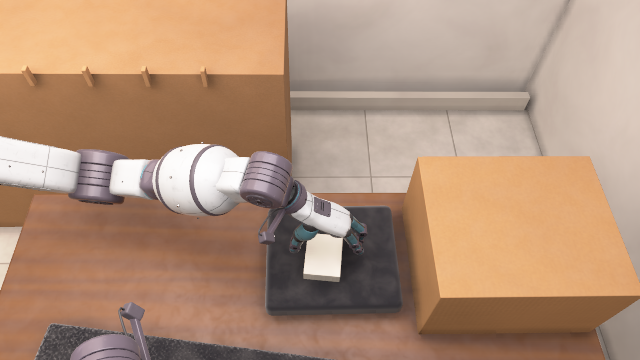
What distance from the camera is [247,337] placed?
42.75 inches

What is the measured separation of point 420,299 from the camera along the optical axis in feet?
3.52

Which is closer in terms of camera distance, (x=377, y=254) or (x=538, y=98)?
(x=377, y=254)

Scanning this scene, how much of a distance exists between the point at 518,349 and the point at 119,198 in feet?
3.03

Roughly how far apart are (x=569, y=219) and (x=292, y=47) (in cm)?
153.9

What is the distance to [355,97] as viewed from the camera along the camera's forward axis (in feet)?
7.77

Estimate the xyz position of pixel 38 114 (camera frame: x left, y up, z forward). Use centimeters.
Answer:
(83.0, 19.3, 149.0)

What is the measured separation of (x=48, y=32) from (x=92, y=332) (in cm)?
89.3

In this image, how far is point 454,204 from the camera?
3.373 feet

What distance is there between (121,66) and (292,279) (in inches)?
30.05

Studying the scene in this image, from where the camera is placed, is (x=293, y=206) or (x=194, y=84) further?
(x=194, y=84)

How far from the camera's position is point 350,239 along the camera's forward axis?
101.7 cm

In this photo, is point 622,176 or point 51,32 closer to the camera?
point 51,32

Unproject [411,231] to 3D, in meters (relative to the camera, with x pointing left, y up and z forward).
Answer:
(-0.210, -0.118, 1.160)

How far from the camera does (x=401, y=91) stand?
249.9 cm

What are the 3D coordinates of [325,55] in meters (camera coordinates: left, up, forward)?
(-0.025, 0.566, 2.295)

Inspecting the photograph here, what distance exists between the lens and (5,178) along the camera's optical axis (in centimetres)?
94.9

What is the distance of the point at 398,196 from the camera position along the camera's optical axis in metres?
1.30

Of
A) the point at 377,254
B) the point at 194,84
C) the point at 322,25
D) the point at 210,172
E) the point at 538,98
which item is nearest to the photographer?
the point at 210,172

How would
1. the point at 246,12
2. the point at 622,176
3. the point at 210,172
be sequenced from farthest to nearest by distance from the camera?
the point at 622,176
the point at 246,12
the point at 210,172

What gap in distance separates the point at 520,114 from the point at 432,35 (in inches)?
24.60

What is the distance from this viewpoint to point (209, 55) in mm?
1411

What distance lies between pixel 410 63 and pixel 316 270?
1.52m
